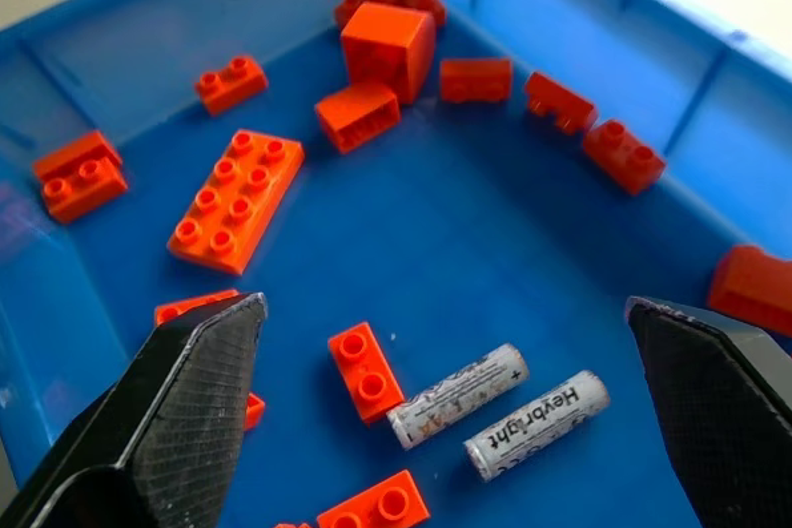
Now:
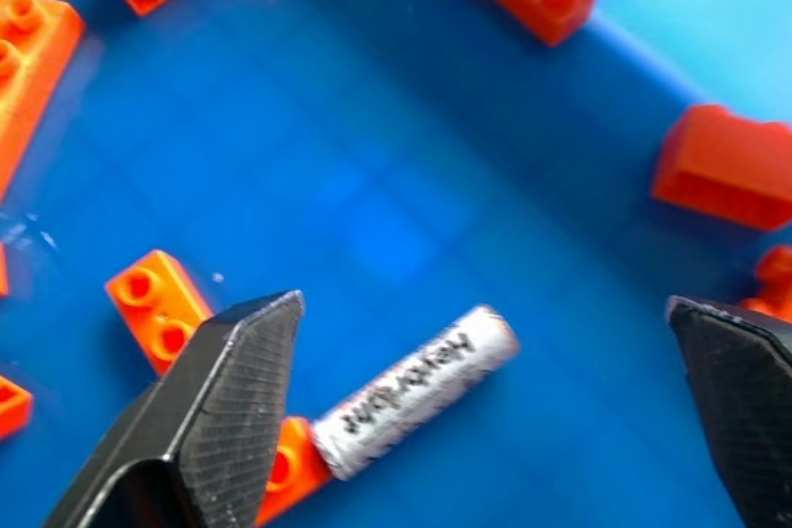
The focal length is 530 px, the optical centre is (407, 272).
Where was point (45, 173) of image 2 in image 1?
[276, 254]
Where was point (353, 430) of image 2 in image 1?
[495, 446]
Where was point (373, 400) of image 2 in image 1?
[510, 427]
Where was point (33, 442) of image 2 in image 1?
[263, 437]
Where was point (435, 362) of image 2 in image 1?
[553, 405]
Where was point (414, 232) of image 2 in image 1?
[532, 317]
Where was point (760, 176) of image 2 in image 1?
[785, 298]
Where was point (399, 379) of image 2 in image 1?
[528, 415]
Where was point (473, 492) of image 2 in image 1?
[573, 506]
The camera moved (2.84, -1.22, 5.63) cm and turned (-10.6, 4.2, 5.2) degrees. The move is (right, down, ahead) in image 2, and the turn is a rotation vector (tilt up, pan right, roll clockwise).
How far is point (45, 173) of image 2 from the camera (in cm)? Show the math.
In image 1: (276, 254)
Lens distortion: small
Without the rotation = (276, 254) rotated by (10.6, -4.2, -5.2) degrees = (225, 167)
Shift in x = 225 - 45 = 180 px
Pixels from centre = 225 - 407 = -182 px
Depth = (focal length * move right - pixels from centre * move ahead) / shift = (530 * 2.84 - (-182) * 5.63) / 180 = (1505.2 - (-1024.66)) / 180 = 2529.86 / 180 = 14.1 cm
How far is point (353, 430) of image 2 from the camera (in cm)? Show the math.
In image 1: (495, 446)
Lens distortion: small
Without the rotation = (495, 446) rotated by (10.6, -4.2, -5.2) degrees = (463, 335)
Shift in x = 463 - 353 = 110 px
Pixels from centre = 463 - 407 = 56 px
Depth = (focal length * move right - pixels from centre * move ahead) / shift = (530 * 2.84 - 56 * 5.63) / 110 = (1505.2 - 315.28) / 110 = 1189.92 / 110 = 10.8 cm
